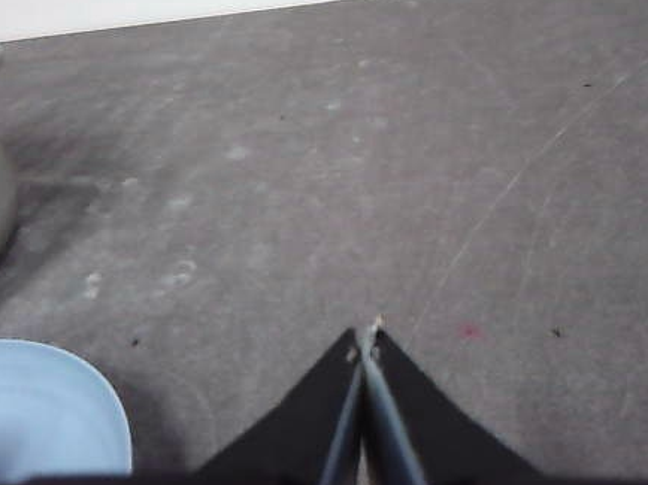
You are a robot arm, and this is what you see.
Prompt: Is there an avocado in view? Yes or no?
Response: no

